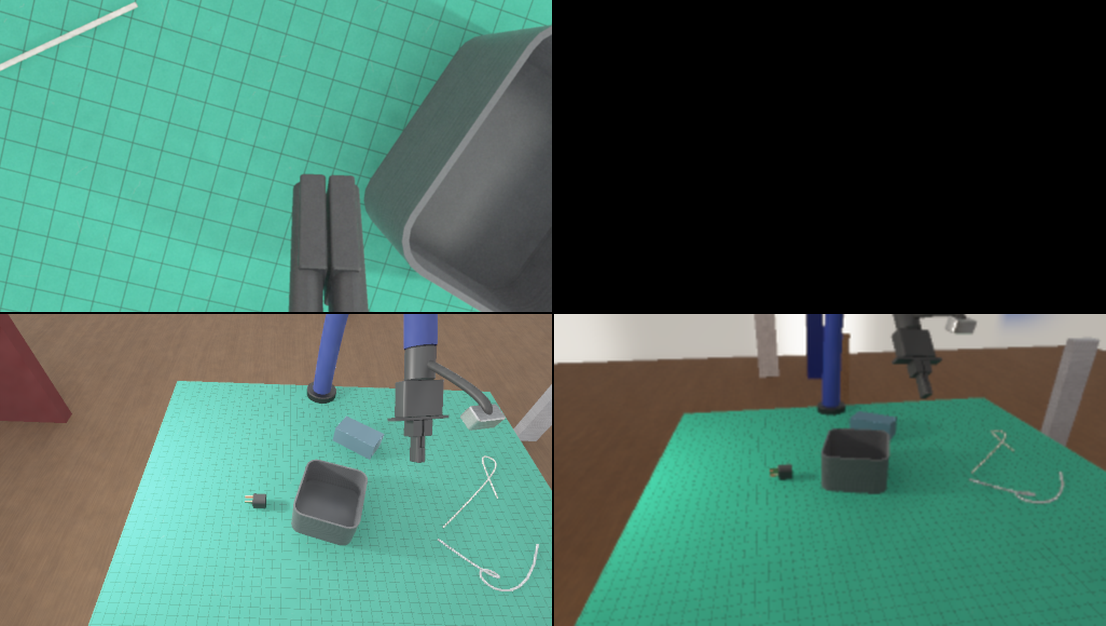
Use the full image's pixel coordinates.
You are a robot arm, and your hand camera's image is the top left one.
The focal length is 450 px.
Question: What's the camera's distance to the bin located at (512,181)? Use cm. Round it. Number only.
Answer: 31

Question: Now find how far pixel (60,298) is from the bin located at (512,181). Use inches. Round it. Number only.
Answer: 12

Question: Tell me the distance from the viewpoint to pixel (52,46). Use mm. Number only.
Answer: 274

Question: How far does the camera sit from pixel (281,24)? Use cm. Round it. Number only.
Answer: 28

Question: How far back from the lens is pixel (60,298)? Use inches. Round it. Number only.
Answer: 12

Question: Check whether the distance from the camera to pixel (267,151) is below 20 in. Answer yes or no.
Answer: Yes

